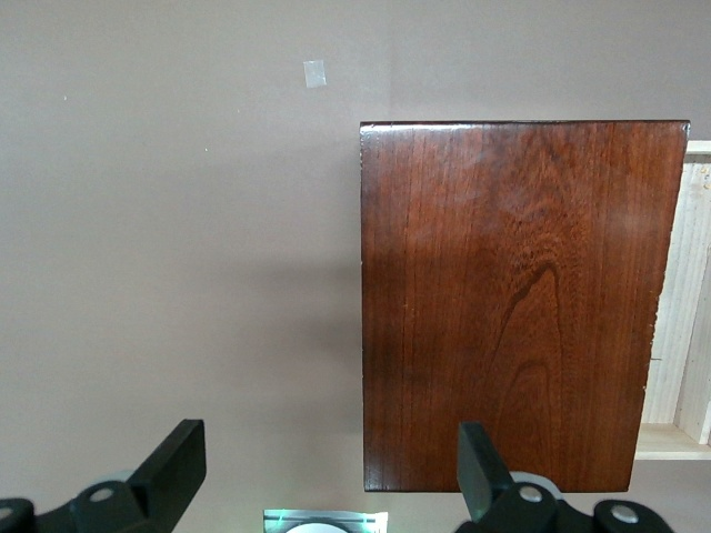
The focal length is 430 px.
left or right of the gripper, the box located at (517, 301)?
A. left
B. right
B
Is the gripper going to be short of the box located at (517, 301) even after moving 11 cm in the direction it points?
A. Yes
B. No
A
